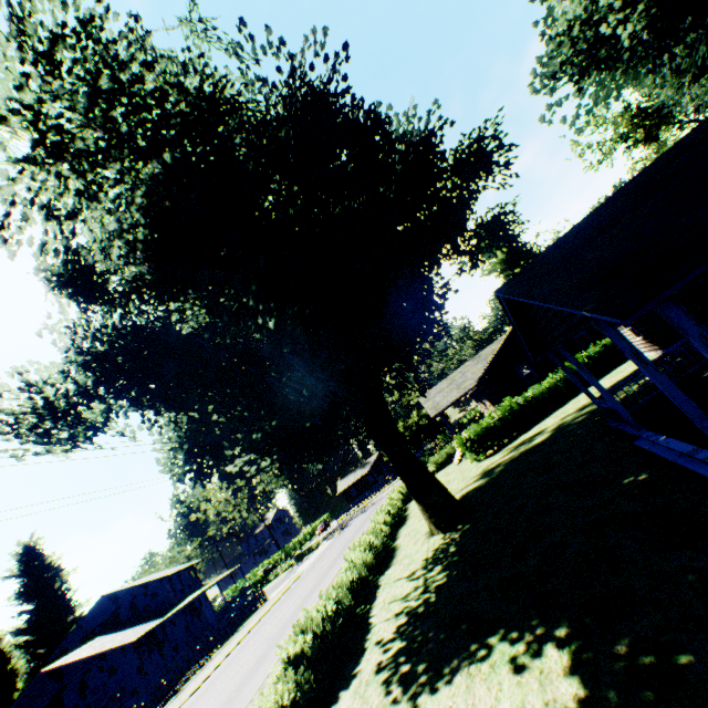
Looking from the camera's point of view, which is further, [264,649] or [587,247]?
[264,649]

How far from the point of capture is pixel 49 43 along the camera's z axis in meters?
9.99

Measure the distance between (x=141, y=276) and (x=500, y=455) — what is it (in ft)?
70.6

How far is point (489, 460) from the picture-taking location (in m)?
23.2

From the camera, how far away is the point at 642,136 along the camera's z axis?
3759cm

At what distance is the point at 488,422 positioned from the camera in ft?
82.6

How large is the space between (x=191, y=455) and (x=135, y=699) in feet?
86.1

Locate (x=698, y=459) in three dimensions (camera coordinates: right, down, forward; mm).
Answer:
(7240, 2220, 7438)

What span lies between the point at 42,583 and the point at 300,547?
3937cm

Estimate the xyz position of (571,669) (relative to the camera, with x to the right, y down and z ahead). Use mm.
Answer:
(3171, 4607, 5164)

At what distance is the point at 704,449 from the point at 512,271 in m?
39.2

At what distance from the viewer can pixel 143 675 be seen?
28875 mm

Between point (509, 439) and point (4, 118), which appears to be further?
point (509, 439)

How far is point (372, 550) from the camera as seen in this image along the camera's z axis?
17.8 meters

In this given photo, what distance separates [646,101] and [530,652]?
166ft

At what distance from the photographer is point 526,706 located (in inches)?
202

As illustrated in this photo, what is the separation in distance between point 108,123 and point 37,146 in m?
1.72

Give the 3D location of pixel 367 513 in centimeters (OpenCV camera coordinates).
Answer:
(176, 2033, 4503)

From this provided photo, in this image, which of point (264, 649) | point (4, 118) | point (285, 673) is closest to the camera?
point (4, 118)

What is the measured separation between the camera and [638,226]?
20.5 ft

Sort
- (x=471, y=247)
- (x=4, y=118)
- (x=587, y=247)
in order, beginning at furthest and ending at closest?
(x=471, y=247)
(x=4, y=118)
(x=587, y=247)

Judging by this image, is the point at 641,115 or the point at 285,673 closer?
the point at 285,673

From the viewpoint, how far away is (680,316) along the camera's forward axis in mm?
4586
